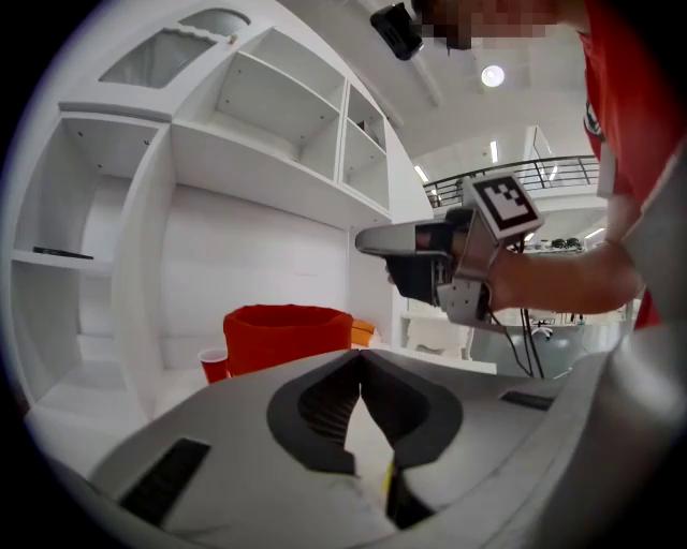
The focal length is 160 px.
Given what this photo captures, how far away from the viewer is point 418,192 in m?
1.453

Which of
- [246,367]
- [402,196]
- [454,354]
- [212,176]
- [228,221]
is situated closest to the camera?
[246,367]

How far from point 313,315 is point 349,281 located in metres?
0.417

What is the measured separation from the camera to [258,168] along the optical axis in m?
0.289

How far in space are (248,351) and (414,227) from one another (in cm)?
21.1

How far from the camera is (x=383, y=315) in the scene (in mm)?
579

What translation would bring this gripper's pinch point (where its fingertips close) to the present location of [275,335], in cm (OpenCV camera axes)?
(-8.2, 0.8, 4.1)

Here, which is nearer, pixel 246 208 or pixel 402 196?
pixel 246 208

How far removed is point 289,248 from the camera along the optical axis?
521 millimetres

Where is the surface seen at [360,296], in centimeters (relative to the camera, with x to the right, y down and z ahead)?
(4.8, 8.9, 65.2)

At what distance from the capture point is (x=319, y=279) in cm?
60.7

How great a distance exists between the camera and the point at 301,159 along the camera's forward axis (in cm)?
52.4

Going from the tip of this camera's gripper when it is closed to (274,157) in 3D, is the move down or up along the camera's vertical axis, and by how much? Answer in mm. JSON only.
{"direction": "up", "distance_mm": 285}

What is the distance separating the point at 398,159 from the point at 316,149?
3.489 feet

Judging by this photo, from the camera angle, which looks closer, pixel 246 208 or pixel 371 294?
pixel 246 208

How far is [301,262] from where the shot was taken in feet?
1.813

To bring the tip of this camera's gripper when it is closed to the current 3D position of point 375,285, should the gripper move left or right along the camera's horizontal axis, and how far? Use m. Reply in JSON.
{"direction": "right", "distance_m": 0.094}

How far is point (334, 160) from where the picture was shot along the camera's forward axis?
389mm

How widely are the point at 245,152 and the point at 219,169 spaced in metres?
0.095

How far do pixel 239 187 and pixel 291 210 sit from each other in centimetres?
18.6

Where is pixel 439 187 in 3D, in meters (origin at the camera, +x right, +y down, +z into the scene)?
(1.989, -1.918, 3.019)

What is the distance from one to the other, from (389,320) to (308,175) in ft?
1.685

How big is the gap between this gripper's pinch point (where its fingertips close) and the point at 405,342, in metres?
1.101

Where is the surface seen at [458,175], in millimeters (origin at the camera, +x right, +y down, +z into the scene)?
(2277, -2056, 2655)

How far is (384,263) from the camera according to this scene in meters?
0.588

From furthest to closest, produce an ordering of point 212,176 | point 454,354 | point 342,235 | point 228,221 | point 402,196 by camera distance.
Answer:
point 402,196 → point 454,354 → point 342,235 → point 228,221 → point 212,176

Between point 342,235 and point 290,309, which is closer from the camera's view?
point 290,309
